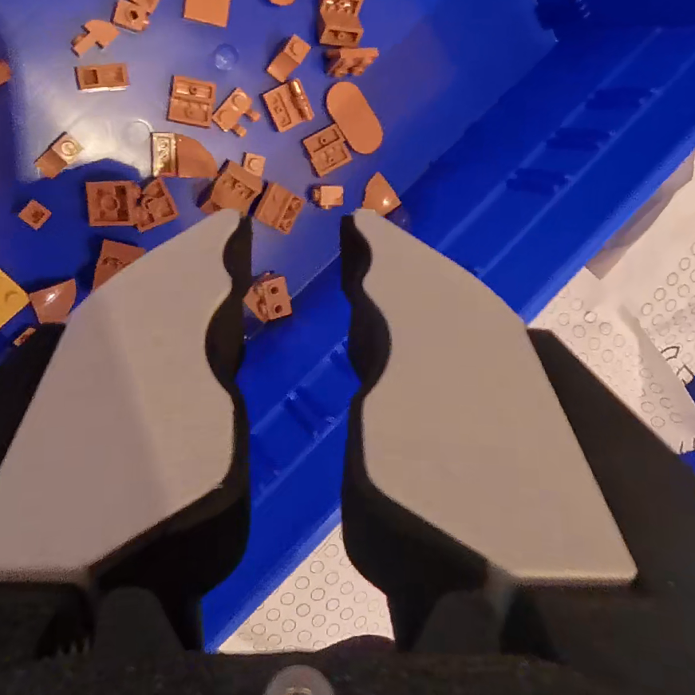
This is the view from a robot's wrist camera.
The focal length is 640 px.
What is the depth separation between the spot at pixel (152, 330) and the spot at pixel (598, 17), the farther of the two in cm? Reply in plain English. by 17.2 cm
From this vantage point, how far off is the spot at pixel (220, 361) in cm? Reply in plain English. About 9.5 cm from the camera.
Of the two, the spot at pixel (65, 394) and the spot at pixel (661, 153), which one is farther back? Reply in plain English. The more distant is the spot at pixel (661, 153).
I need to know: is the spot at pixel (187, 381) over 6 cm from the camera? Reply YES or NO. YES
Depth to the spot at pixel (135, 317), please. Report lengths in cm. Reply in plain English. The camera is 9.4 cm from the spot at pixel (135, 317).
Using depth, how far is the spot at pixel (220, 361) from the spot at pixel (661, 153) in cm? Reply in plain English. Just about 17.5 cm.
